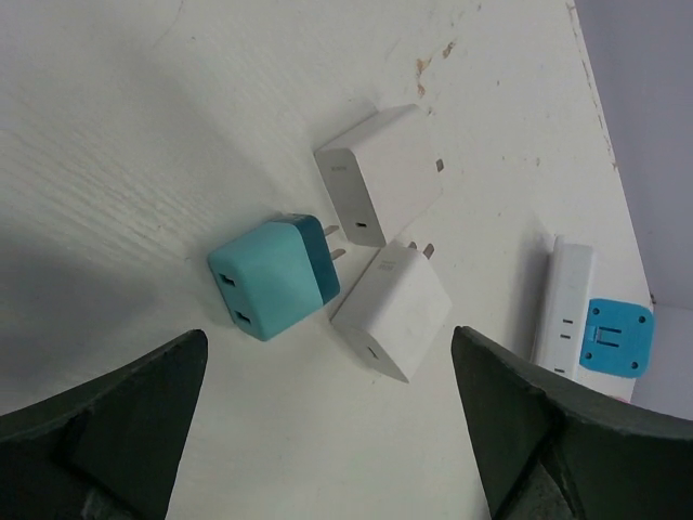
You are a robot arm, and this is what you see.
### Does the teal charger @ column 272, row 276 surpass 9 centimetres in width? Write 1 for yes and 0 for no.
0

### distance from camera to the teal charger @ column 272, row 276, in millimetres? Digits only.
170

